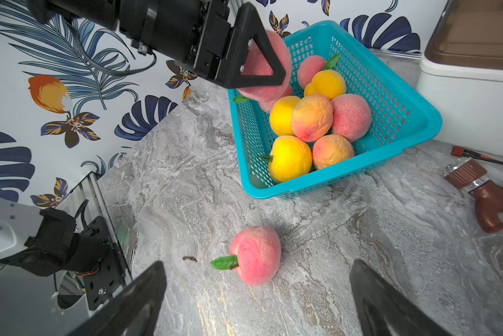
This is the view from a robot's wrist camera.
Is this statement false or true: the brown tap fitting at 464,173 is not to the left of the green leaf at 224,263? true
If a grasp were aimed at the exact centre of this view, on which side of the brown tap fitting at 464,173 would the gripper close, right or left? left
